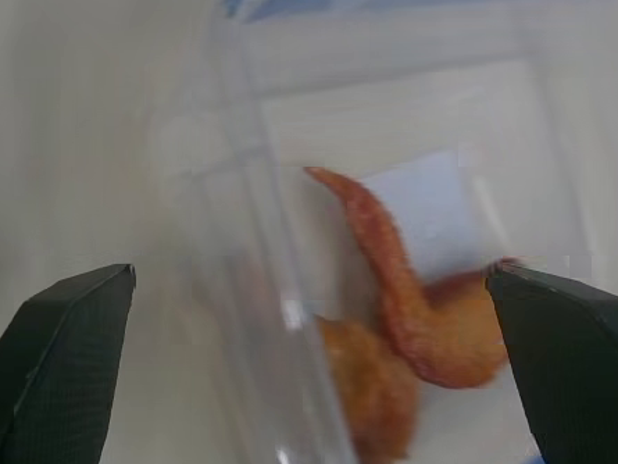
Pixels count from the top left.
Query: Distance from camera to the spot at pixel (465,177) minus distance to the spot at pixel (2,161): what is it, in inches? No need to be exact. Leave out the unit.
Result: 3
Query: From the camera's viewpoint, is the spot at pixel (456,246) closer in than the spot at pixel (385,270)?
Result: No.
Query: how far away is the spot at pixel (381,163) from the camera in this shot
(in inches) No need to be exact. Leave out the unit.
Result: 7
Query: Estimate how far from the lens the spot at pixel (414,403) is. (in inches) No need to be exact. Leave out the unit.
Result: 6
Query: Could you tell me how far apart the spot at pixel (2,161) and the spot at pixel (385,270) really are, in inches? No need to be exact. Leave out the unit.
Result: 4
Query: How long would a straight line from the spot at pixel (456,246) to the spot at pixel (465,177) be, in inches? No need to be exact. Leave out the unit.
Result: 1
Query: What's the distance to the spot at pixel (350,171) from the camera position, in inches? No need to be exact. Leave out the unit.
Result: 7
